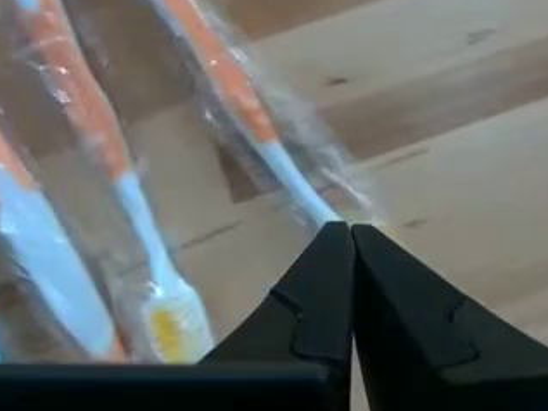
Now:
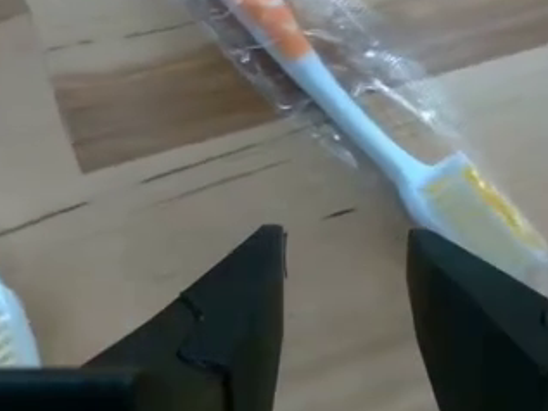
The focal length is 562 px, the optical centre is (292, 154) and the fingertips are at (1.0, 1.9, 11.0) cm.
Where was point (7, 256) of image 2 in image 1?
[188, 263]
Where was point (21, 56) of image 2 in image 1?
[189, 127]
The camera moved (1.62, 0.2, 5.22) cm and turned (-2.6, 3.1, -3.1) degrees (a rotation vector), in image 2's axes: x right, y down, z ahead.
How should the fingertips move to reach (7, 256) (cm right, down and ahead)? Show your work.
Match in image 1: (188, 263)
Lens distortion: small
Without the rotation = (188, 263) rotated by (2.6, -3.1, 3.1) degrees = (152, 231)
Disparity in x = 152 − 7 = 145 px
Pixels from centre = 152 − 292 = -140 px
Depth = (focal length × move right − pixels from centre × move ahead) ÷ disparity = (562 × 1.62 − (-140) × 5.22) ÷ 145 = (910.44 − (-730.8)) ÷ 145 = 1641.24 ÷ 145 = 11.3 cm
Right of the camera = (x − centre x) × depth ÷ focal length = (7 − 292) × 11.3 ÷ 562 = -5.7 cm
Down from the camera = (y − centre y) × depth ÷ focal length = (256 − 154) × 11.3 ÷ 562 = 2.1 cm
From the fingertips = (right, down, depth) − fingertips = (-5.7, 2.1, 11.3) − (1.0, 1.9, 11.0) = (-6.7, 0.2, 0.3) cm
Between the fingers? no
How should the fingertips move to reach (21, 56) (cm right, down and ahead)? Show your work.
Match in image 1: (189, 127)
Lens distortion: small
Without the rotation = (189, 127) rotated by (2.6, -3.1, 3.1) degrees = (159, 94)
Disparity in x = 159 − 21 = 138 px
Pixels from centre = 159 − 292 = -133 px
Depth = (focal length × move right − pixels from centre × move ahead) ÷ disparity = (562 × 1.62 − (-133) × 5.22) ÷ 138 = (910.44 − (-694.26)) ÷ 138 = 1604.7 ÷ 138 = 11.6 cm
Right of the camera = (x − centre x) × depth ÷ focal length = (21 − 292) × 11.6 ÷ 562 = -5.6 cm
Down from the camera = (y − centre y) × depth ÷ focal length = (56 − 154) × 11.6 ÷ 562 = -2.0 cm
From the fingertips = (right, down, depth) − fingertips = (-5.6, -2.0, 11.6) − (1.0, 1.9, 11.0) = (-6.6, -3.9, 0.6) cm
Between the fingers? no
